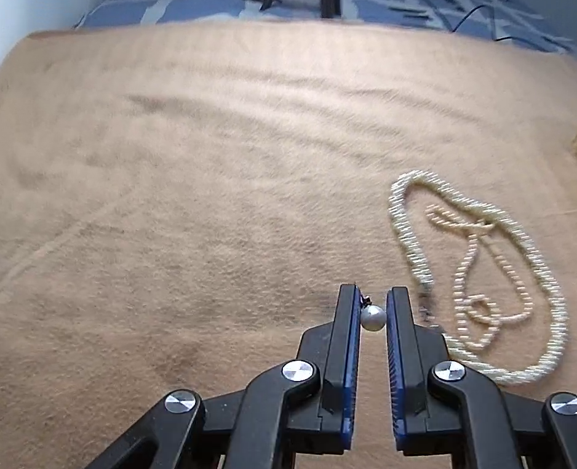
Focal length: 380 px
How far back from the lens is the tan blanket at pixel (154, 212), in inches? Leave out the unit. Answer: 9.4
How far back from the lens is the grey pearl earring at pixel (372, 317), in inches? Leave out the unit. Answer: 4.6
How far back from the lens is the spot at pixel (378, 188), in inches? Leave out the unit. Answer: 10.3
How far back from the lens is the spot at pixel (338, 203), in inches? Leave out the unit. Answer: 9.9
